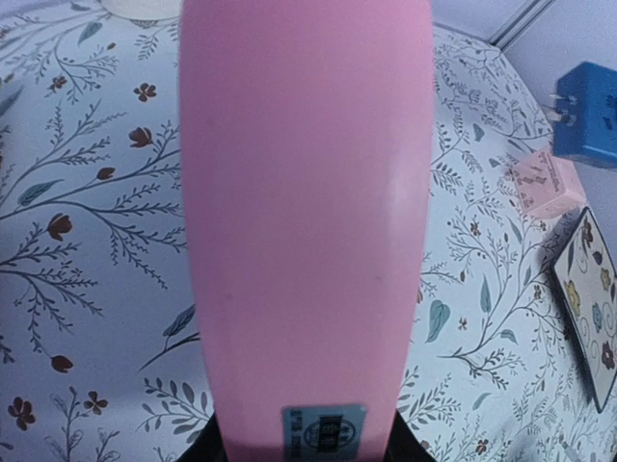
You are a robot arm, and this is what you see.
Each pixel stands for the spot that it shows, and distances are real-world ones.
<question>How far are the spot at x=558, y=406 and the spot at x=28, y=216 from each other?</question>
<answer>Approx. 46.5 centimeters</answer>
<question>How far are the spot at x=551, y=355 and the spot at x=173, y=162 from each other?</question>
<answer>Approx. 37.3 centimeters</answer>
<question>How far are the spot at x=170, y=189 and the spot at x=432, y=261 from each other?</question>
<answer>Approx. 18.5 centimeters</answer>
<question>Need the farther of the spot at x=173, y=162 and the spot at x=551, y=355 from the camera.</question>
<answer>The spot at x=551, y=355</answer>
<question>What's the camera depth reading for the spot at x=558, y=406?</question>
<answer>Approx. 23.0 centimeters</answer>
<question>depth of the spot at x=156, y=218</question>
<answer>Approx. 17.1 centimeters</answer>
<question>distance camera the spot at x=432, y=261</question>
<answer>Approx. 22.9 centimeters</answer>
